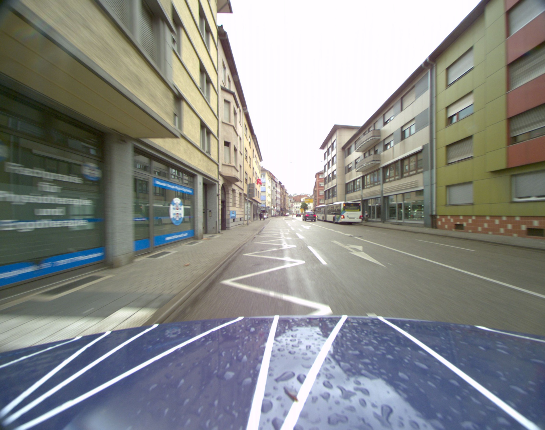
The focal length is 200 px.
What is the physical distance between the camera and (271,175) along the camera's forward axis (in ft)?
236

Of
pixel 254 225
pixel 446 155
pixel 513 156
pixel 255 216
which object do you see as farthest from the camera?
pixel 255 216

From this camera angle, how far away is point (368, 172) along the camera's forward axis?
90.9 feet

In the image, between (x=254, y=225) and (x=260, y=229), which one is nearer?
(x=260, y=229)

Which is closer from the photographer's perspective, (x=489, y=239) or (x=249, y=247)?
(x=249, y=247)

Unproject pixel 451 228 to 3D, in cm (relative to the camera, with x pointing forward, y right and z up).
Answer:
(1465, 1328, -98)

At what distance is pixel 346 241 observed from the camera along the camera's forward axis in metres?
10.4

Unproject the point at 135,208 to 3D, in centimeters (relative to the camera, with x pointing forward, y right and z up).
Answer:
(621, -418, 20)

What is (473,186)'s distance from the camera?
1304 cm

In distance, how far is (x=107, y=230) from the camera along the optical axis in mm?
5025

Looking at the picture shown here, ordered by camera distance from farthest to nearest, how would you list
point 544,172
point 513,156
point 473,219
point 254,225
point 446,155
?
1. point 254,225
2. point 446,155
3. point 473,219
4. point 513,156
5. point 544,172

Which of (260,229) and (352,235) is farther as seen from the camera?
(260,229)

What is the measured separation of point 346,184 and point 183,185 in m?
33.4

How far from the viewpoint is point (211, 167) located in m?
12.6

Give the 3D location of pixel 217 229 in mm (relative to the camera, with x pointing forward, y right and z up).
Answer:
(13699, -3746, -973)

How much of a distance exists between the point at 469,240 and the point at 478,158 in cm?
592

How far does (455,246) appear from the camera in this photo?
9.32 m

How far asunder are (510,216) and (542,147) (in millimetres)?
3609

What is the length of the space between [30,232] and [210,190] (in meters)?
10.2

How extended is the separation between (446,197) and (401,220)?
32.2ft

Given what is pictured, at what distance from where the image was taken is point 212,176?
42.1 feet

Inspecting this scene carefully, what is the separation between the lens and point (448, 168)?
1475cm

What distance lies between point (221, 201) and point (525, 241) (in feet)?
56.0
